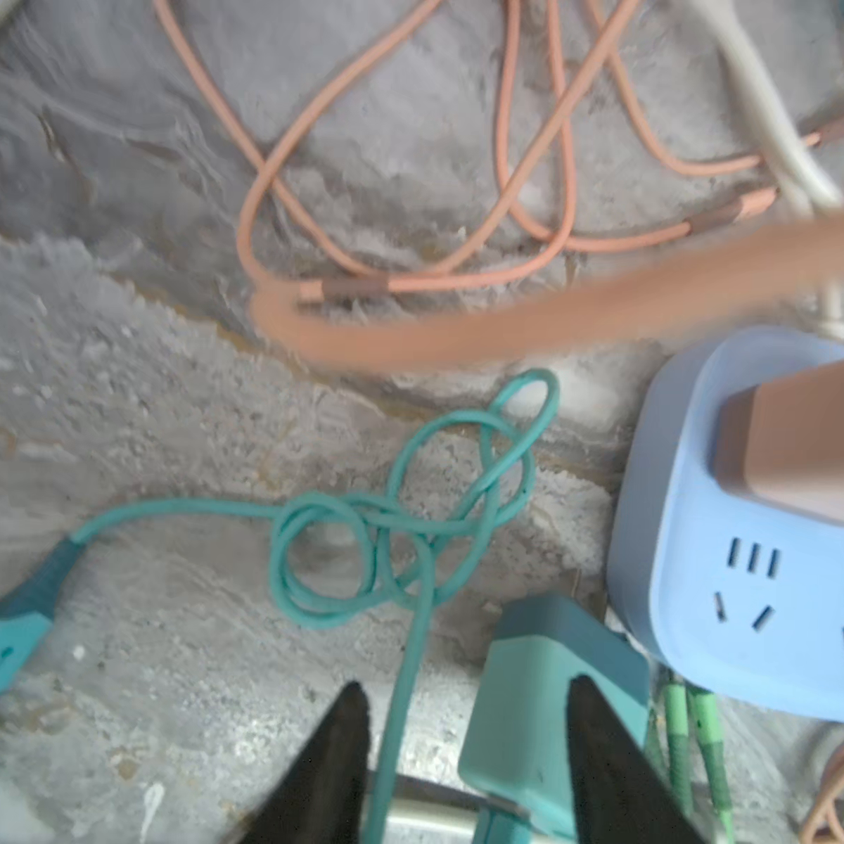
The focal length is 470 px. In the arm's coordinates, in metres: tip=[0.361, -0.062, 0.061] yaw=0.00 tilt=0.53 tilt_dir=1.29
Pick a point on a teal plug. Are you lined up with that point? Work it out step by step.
Teal plug: pixel (525, 781)
Where the gripper would land: (436, 614)
Gap right in the picture: about 0.014 m
Gap up in the picture: about -0.020 m
Picture right, in the arm's axes = (cos(yaw), sin(yaw)) = (cos(0.00), sin(0.00)) = (1.000, 0.000)
Picture up, in the arm's axes = (-sin(yaw), cos(yaw)) = (0.000, 1.000)
Move = gap right * picture right + gap up * picture up = 0.014 * (1.000, 0.000) + (-0.020) * (0.000, 1.000) = (0.014, -0.020) m
Goal = tip + move = (0.361, -0.062) + (0.014, -0.020) = (0.375, -0.082) m
Distance to move = sqrt(0.014^2 + (-0.020)^2) = 0.024 m
Lined up (within 0.02 m)? 0.024 >= 0.02, so no
